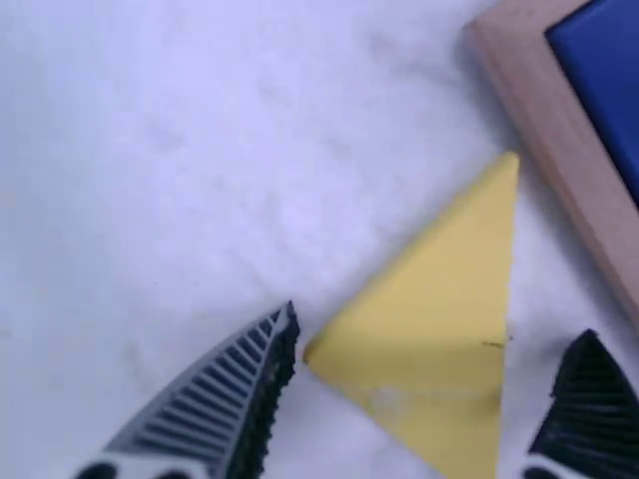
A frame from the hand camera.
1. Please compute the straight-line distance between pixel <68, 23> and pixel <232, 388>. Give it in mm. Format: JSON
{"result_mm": 88}
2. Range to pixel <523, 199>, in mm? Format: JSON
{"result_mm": 112}
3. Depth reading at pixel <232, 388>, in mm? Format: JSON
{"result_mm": 94}
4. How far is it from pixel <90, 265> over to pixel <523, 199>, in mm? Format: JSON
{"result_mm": 112}
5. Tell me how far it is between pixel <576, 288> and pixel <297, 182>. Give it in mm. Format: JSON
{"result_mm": 77}
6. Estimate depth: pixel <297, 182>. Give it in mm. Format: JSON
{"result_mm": 111}
